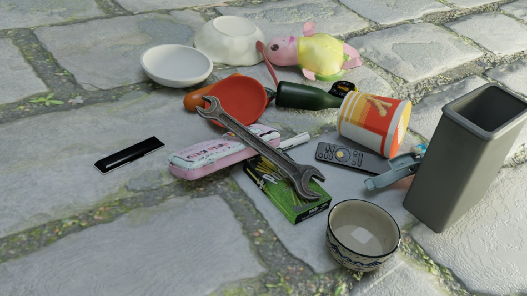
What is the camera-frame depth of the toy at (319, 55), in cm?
124.0
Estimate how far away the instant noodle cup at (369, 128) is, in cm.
103.6
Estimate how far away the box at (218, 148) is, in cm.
89.2
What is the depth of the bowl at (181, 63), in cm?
108.8
